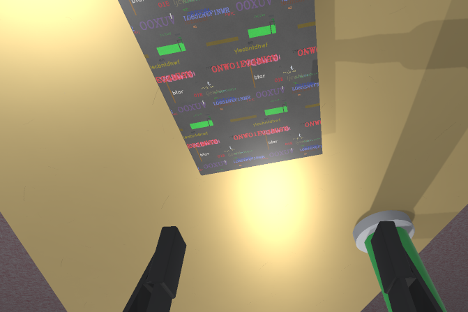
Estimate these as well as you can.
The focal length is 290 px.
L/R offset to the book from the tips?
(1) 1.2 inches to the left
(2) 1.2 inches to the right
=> (1)
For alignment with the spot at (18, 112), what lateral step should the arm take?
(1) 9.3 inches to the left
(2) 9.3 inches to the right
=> (1)
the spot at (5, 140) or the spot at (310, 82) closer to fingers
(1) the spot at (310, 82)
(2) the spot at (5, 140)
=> (1)
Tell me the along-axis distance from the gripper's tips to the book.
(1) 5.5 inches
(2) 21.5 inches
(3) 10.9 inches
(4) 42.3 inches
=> (1)
